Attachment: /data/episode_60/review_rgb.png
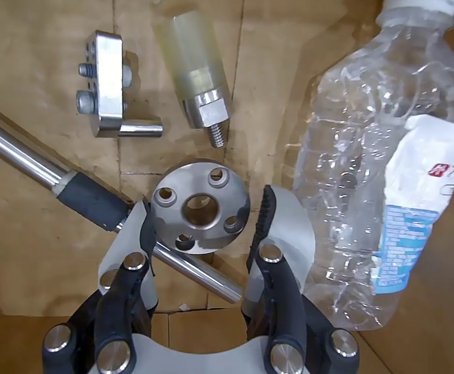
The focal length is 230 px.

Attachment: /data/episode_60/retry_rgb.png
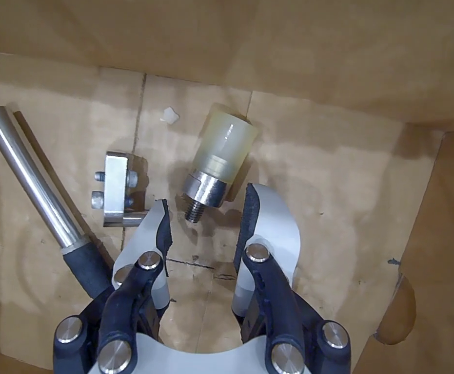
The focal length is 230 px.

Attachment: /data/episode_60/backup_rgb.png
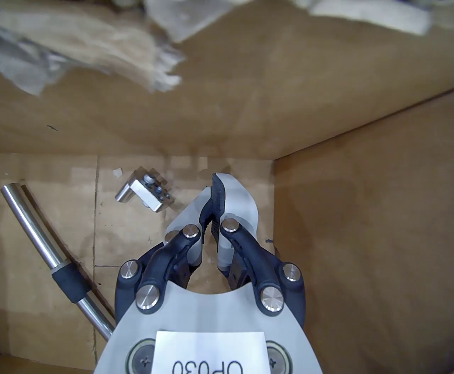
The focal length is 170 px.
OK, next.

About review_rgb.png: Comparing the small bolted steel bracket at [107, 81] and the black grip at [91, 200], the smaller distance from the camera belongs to the small bolted steel bracket.
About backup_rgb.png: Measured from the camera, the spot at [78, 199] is 40.8 cm away.
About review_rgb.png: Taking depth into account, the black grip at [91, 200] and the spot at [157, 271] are 7.0 cm apart.
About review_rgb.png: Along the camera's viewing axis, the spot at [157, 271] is 15.9 cm out.
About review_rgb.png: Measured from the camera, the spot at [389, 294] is 12.6 cm away.
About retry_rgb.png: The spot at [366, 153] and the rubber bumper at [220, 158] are 8.4 cm apart.
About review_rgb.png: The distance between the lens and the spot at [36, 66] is 10.3 cm.
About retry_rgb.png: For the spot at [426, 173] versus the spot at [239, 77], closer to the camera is the spot at [239, 77].
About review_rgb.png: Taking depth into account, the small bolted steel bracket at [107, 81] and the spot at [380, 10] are 14.4 cm apart.
